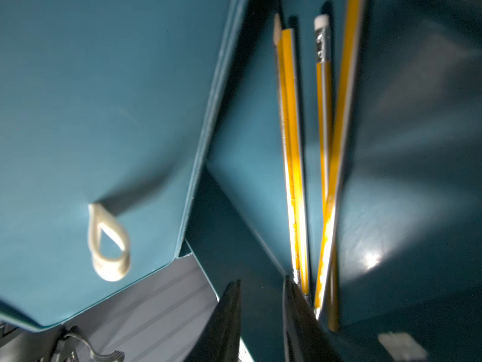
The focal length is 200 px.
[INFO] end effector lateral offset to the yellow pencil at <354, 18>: right: 0.04m
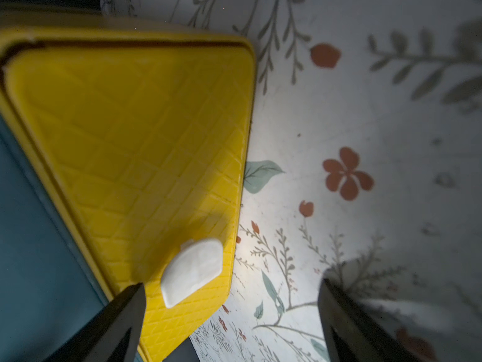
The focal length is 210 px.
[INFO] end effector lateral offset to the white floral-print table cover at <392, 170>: right: 0.04m
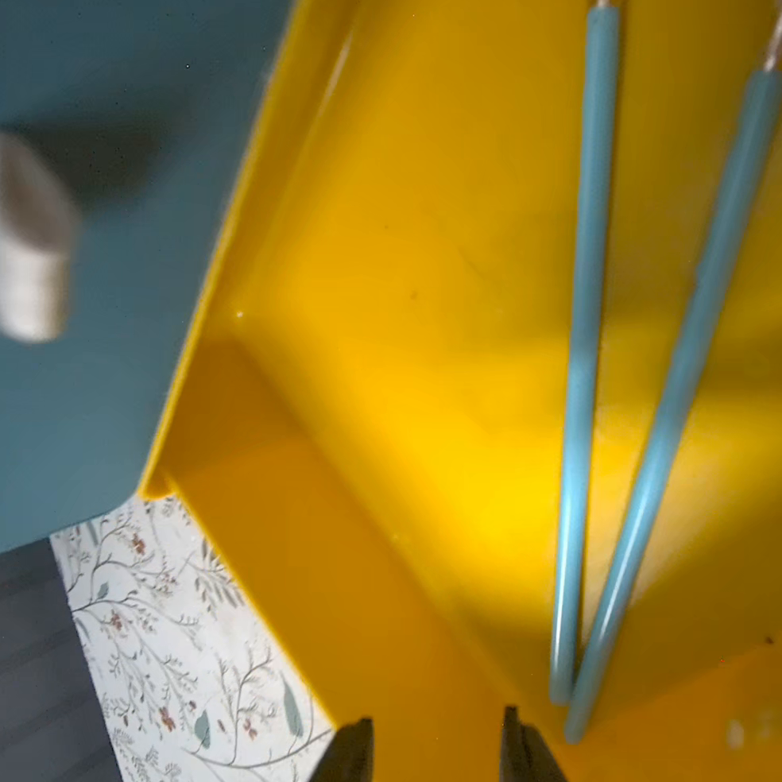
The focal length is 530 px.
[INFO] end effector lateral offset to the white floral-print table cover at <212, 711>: left: 0.14m
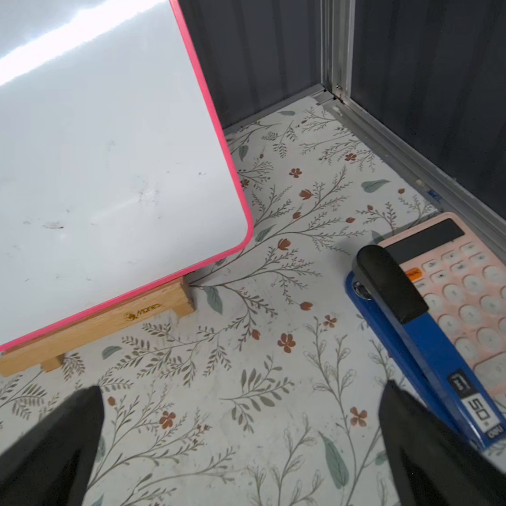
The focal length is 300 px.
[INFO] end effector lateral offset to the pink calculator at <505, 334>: right: 0.21m
